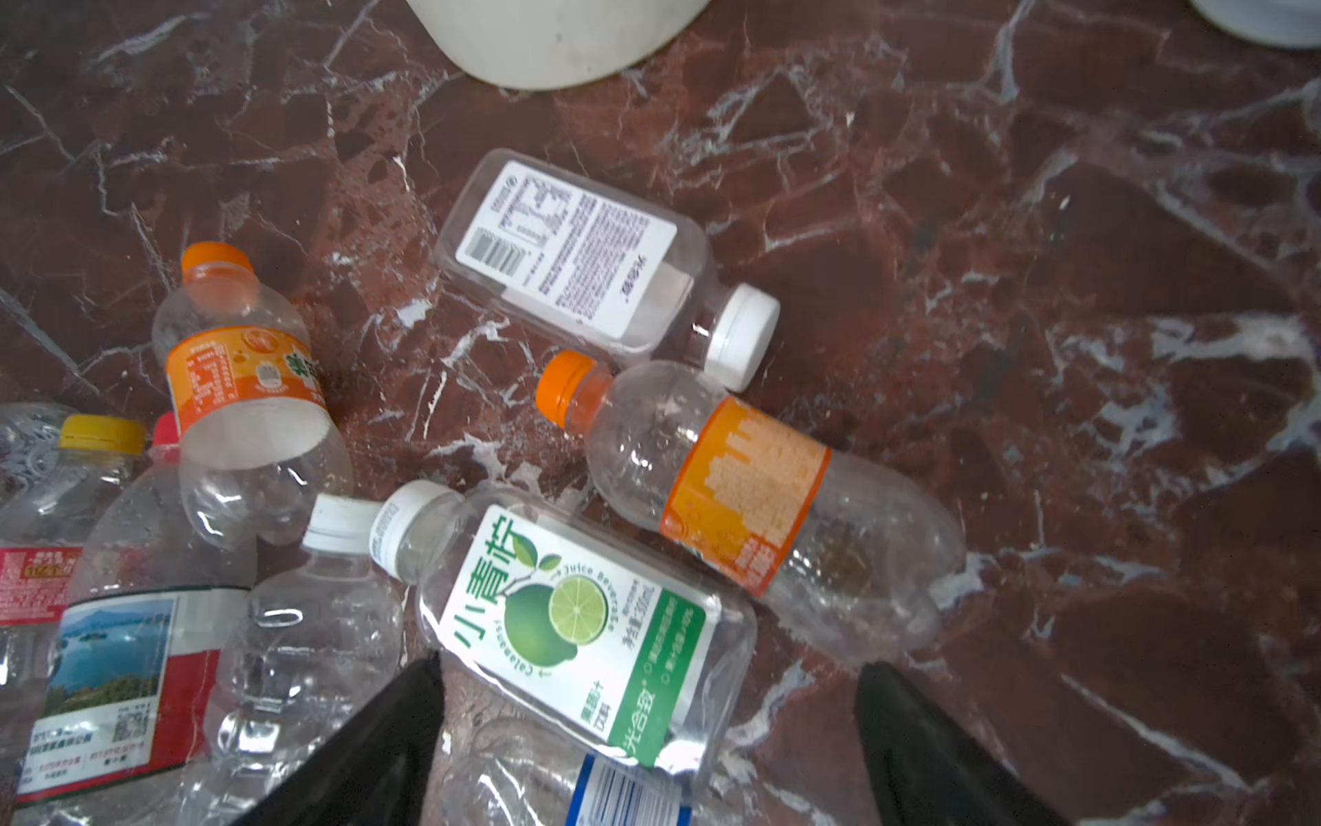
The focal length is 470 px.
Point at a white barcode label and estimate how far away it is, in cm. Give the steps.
Location: (616, 796)
Opposite edges: (575, 790), (680, 790)
Span in the image = 680 − 575 = 105 px
Physical span ≈ 3.7 cm
Depth = focal length × physical span ÷ span in the image = 470 × 3.7 ÷ 105 = 16.6 cm
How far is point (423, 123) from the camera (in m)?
0.293
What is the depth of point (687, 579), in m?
0.168
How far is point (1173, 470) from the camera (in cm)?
17.8
